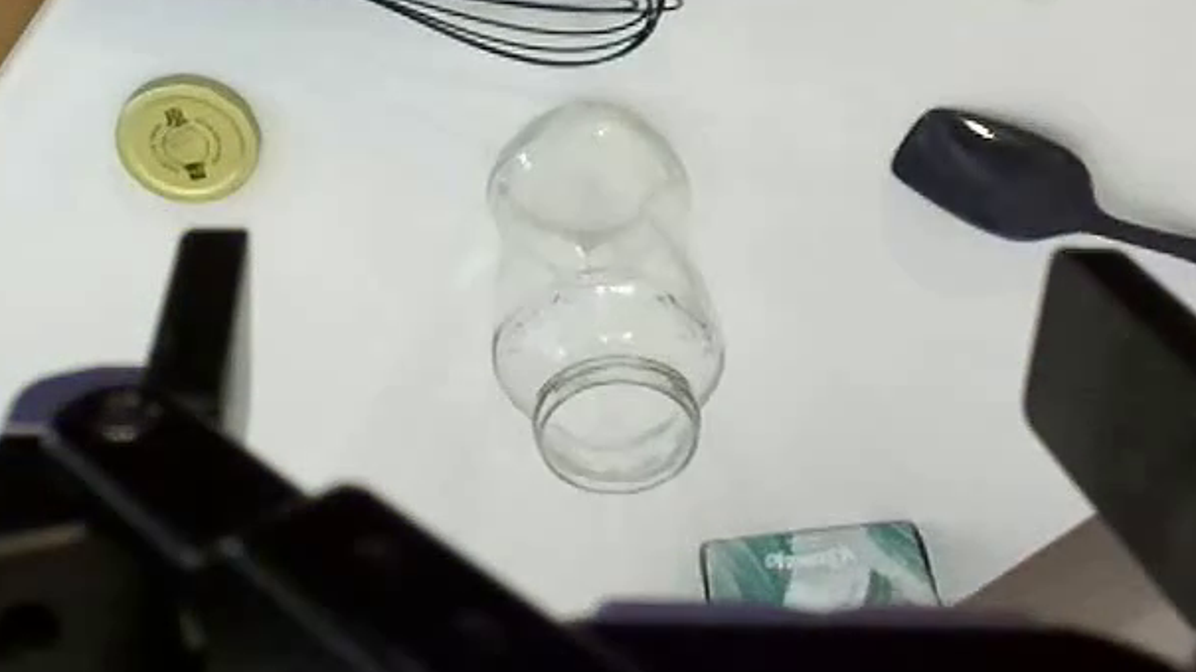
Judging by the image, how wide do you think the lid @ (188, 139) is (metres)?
Around 0.07 m.

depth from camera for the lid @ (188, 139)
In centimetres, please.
Around 67 cm.

